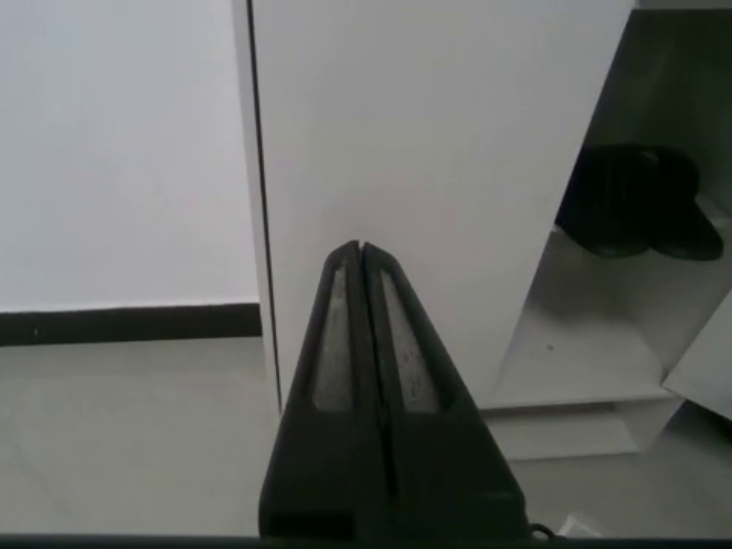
The black slippers at 636,206 and the spot at pixel 728,473: how much farther off is the second one in cm? Number only. 19.7
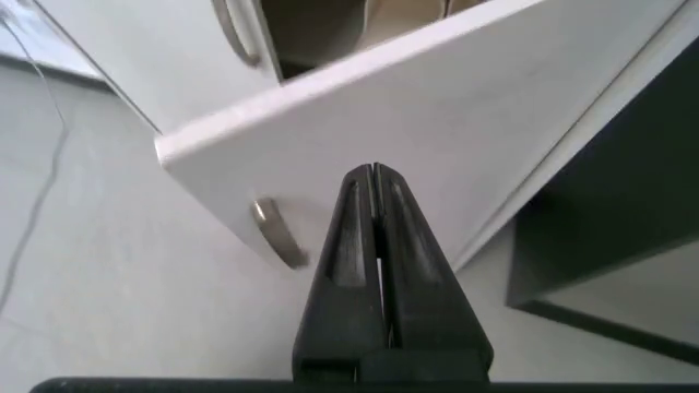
The spot at pixel 154,114 and the spot at pixel 285,329: how much farther off is the second one in cm? Number only. 27.1
